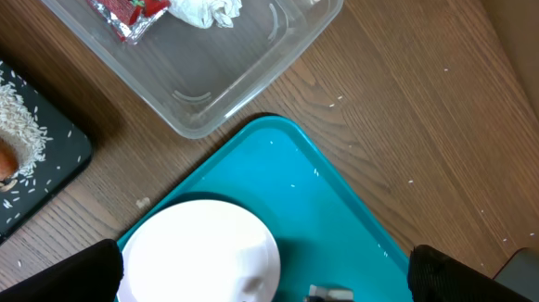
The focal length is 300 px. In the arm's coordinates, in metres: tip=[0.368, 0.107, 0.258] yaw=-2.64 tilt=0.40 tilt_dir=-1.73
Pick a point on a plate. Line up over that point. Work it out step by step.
Plate: pixel (202, 255)
Spot straight below the gripper: (208, 148)
Gap right in the picture ≈ -0.010 m
Gap up in the picture ≈ -0.126 m
Picture right, in the arm's axes = (cos(yaw), sin(yaw)) = (cos(-2.64), sin(-2.64)) = (-0.877, -0.481)
Picture up, in the arm's axes = (-sin(yaw), cos(yaw)) = (0.481, -0.877)
Move = gap right · picture right + gap up · picture up = -0.010 · (-0.877, -0.481) + (-0.126) · (0.481, -0.877) = (-0.052, 0.115) m
Goal = tip + move = (0.368, 0.107) + (-0.052, 0.115) = (0.316, 0.222) m
Distance to move = √((-0.052)² + 0.115²) = 0.126 m
Lined up before the move (within 0.02 m)? 0.126 ≥ 0.02, so no
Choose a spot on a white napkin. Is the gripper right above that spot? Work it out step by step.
White napkin: pixel (206, 1)
Spot straight below the gripper: (208, 148)
Gap right in the picture ≈ -0.003 m
Gap up in the picture ≈ 0.145 m
Picture right, in the arm's axes = (cos(yaw), sin(yaw)) = (cos(-2.64), sin(-2.64)) = (-0.877, -0.481)
Picture up, in the arm's axes = (-sin(yaw), cos(yaw)) = (0.481, -0.877)
Move = gap right · picture right + gap up · picture up = -0.003 · (-0.877, -0.481) + 0.145 · (0.481, -0.877) = (0.072, -0.126) m
Goal = tip + move = (0.368, 0.107) + (0.072, -0.126) = (0.440, -0.019) m
Distance to move = √(0.072² + (-0.126)²) = 0.145 m
Lined up (within 0.02 m)? 0.145 ≥ 0.02, so no
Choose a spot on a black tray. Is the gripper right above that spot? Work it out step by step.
Black tray: pixel (68, 150)
Spot straight below the gripper: (208, 148)
Gap right in the picture ≈ -0.139 m
Gap up in the picture ≈ 0.004 m
Picture right, in the arm's axes = (cos(yaw), sin(yaw)) = (cos(-2.64), sin(-2.64)) = (-0.877, -0.481)
Picture up, in the arm's axes = (-sin(yaw), cos(yaw)) = (0.481, -0.877)
Move = gap right · picture right + gap up · picture up = -0.139 · (-0.877, -0.481) + 0.004 · (0.481, -0.877) = (0.124, 0.063) m
Goal = tip + move = (0.368, 0.107) + (0.124, 0.063) = (0.492, 0.170) m
Distance to move = √(0.124² + 0.063²) = 0.139 m
Lined up (within 0.02 m)? 0.139 ≥ 0.02, so no
